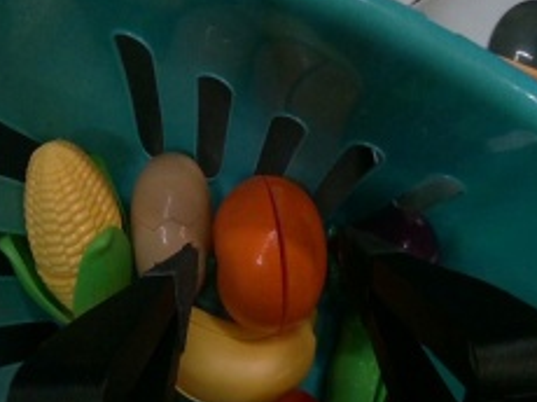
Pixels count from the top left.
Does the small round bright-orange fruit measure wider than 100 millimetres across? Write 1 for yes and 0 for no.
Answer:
0
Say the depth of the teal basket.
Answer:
Approximately 126 millimetres.
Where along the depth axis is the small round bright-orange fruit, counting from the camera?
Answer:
Approximately 158 millimetres.
